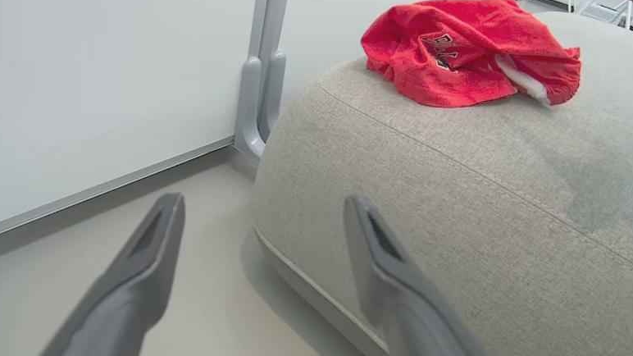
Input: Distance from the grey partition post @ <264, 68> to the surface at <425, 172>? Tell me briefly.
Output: roughly 46.6 centimetres
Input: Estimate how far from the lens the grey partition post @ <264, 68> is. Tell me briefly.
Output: It's about 75.5 centimetres away.
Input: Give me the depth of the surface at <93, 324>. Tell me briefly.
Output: It's about 6.2 centimetres away.
